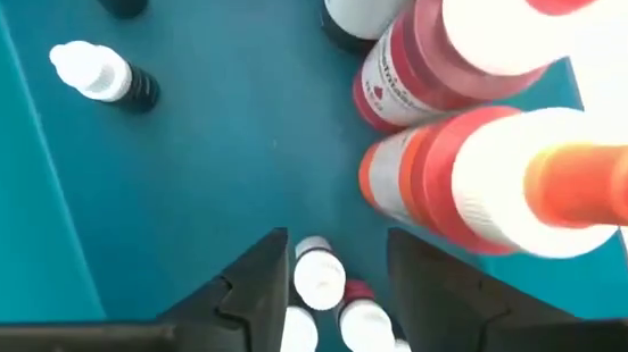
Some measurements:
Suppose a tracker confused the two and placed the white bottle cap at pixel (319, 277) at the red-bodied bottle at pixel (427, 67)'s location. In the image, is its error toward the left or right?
right
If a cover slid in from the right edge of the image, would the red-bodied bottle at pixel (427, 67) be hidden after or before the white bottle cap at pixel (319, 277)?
before
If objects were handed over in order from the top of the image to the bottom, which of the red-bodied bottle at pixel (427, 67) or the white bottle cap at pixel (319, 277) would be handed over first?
the red-bodied bottle
